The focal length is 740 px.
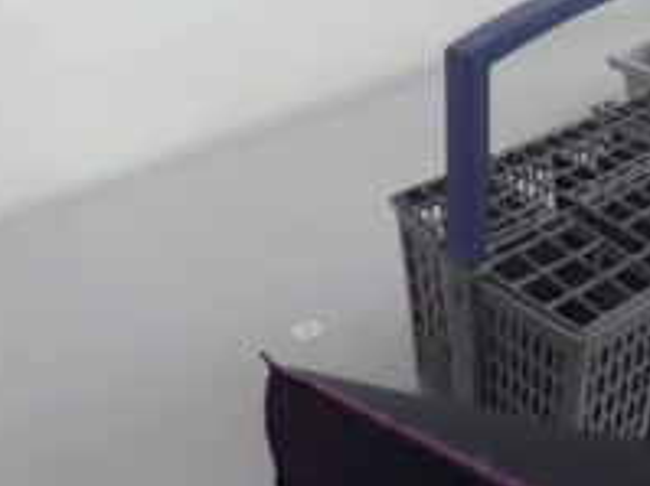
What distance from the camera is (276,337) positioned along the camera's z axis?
0.49 meters

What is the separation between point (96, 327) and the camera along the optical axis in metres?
0.53

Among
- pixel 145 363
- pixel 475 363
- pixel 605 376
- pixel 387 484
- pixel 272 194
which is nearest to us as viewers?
pixel 387 484

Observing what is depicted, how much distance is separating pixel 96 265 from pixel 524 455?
59.4 cm

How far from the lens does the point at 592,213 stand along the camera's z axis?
320mm

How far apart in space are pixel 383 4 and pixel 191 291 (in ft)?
1.58

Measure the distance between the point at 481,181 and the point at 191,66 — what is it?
573 mm

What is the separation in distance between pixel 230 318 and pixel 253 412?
0.11 m

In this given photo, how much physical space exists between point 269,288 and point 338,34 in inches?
16.62

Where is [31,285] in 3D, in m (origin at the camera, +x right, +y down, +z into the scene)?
(-0.253, 0.039, 0.605)

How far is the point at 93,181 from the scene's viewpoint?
2.599 feet

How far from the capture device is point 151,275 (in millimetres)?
587

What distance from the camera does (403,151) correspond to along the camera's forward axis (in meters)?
0.71

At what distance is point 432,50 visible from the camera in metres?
0.92

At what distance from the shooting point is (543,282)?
287 millimetres

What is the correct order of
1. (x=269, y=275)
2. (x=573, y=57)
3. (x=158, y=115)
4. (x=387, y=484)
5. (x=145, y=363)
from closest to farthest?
1. (x=387, y=484)
2. (x=145, y=363)
3. (x=269, y=275)
4. (x=158, y=115)
5. (x=573, y=57)

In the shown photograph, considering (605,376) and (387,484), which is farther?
(605,376)

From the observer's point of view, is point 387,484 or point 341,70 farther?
point 341,70

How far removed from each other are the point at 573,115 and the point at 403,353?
15.03 inches

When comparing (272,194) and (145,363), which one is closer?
(145,363)

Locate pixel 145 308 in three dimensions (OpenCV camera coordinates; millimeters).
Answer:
(-135, 50, 547)

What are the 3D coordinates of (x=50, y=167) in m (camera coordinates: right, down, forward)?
(-0.298, -0.082, 0.766)

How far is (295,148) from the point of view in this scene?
77.2 cm
